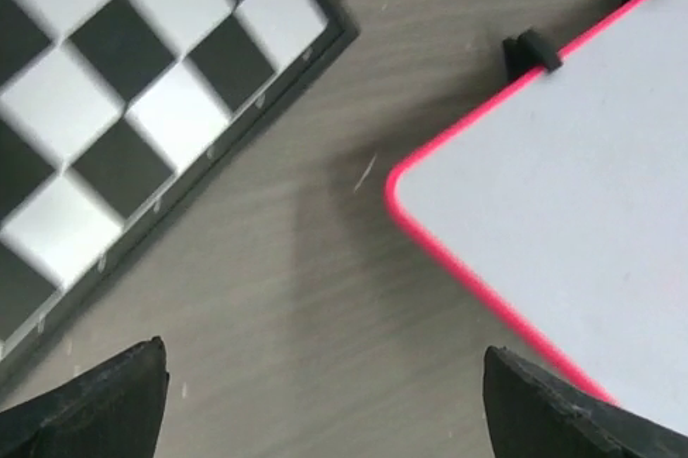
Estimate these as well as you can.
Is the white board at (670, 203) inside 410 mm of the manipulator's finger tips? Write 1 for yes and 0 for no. 1
